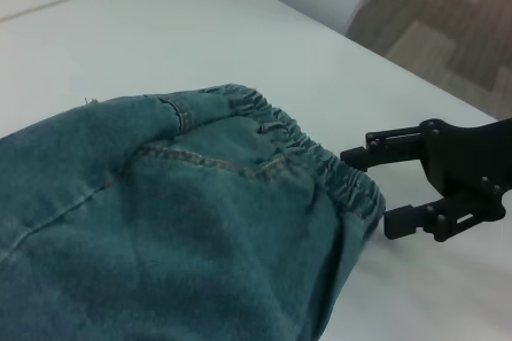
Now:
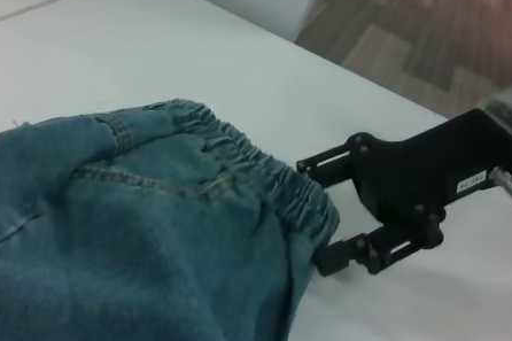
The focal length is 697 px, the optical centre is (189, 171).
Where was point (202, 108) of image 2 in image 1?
[254, 93]
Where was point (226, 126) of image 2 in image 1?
[278, 112]
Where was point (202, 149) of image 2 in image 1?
[257, 131]
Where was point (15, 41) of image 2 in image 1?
[79, 23]
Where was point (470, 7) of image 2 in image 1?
out of view
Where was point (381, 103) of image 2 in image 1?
[429, 99]
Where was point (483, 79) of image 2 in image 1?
out of view
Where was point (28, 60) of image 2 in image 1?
[91, 41]
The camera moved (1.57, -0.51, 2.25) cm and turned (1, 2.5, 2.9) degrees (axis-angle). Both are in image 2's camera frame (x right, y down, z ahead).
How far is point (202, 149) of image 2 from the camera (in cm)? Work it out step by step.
Match in image 1: (257, 131)
Lens distortion: small
Corrected for the turn = (257, 131) rotated by (-1, -2.5, -2.9) degrees = (225, 141)
Disparity in x = 225 − 202 = 23 px
Pixels from centre = 225 − 189 = 36 px
Depth = (focal length × move right − pixels from centre × move ahead) ÷ disparity = (697 × 1.57 − 36 × 2.25) ÷ 23 = (1094.29 − 81) ÷ 23 = 1013.29 ÷ 23 = 44.1 cm
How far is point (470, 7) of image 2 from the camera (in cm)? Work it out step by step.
Match in image 1: out of view, so can't triangulate
Estimated depth ≈ 379.6 cm
